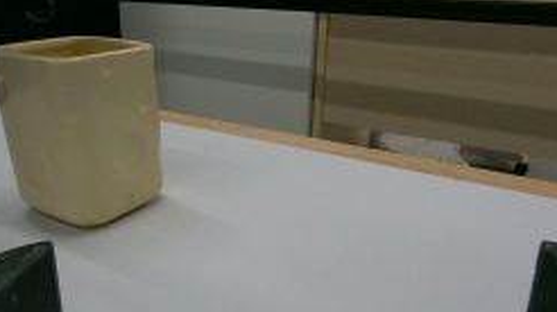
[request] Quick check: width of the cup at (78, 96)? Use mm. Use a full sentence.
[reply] Width-wise, the cup at (78, 96) comes in at 98 mm.
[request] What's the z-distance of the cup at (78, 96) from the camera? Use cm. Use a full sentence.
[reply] The z-distance from the camera to the cup at (78, 96) is 27.8 cm.
